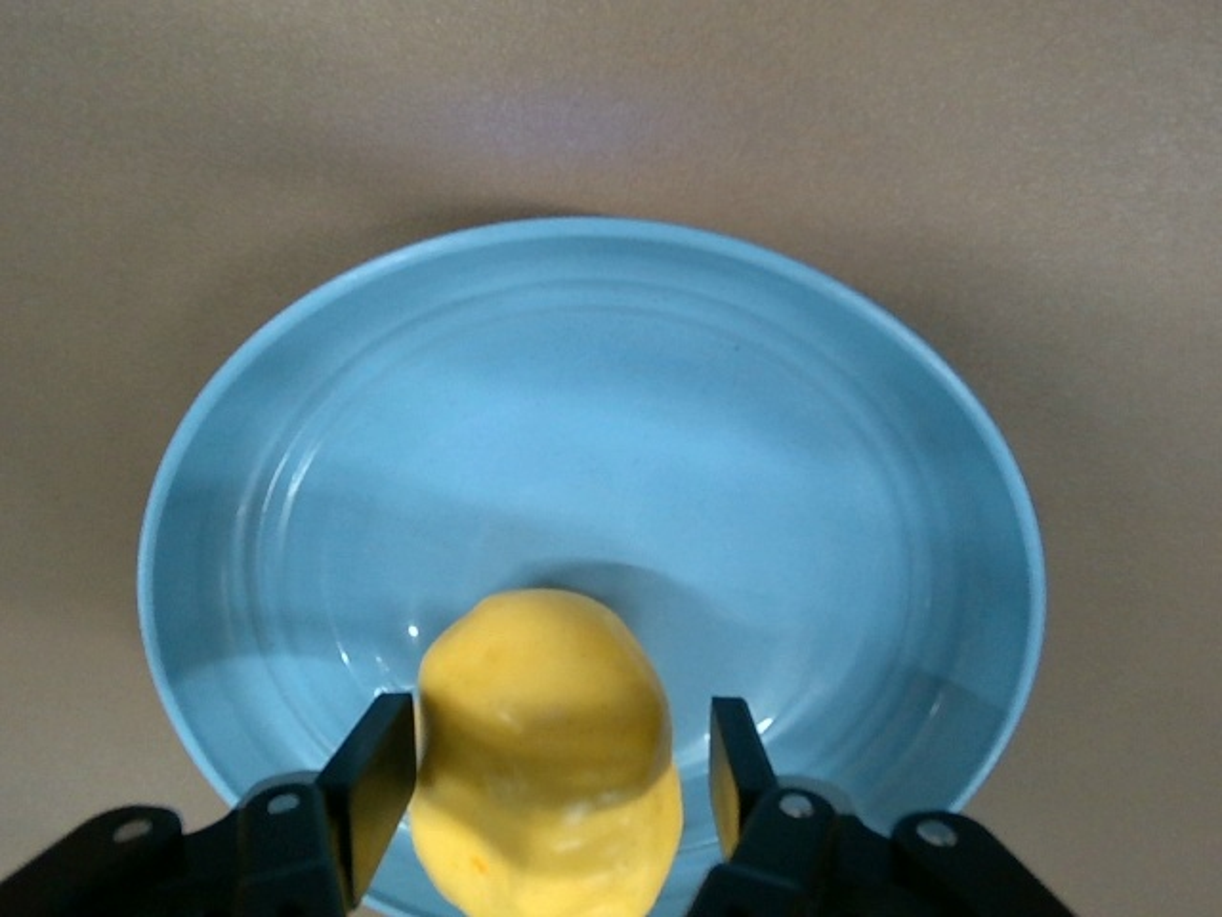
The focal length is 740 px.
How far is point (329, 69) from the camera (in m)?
0.138
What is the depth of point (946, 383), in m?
0.133
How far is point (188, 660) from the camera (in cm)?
16.8
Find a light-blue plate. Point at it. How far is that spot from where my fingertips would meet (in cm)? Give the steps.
Where the fingertips would meet: at (567, 730), depth: about 16.4 cm
Light-blue plate: at (655, 419), depth: about 16.0 cm
Forward = object depth - fingertip depth = 16.0 - 16.4 = -0.4 cm
Right of the fingertips: about 1.9 cm
Down from the fingertips: about -6.9 cm
Distance = sqrt(forward^2 + right^2 + down^2) = sqrt((-0.4)^2 + 1.9^2 + (-6.9)^2) = 7.2 cm
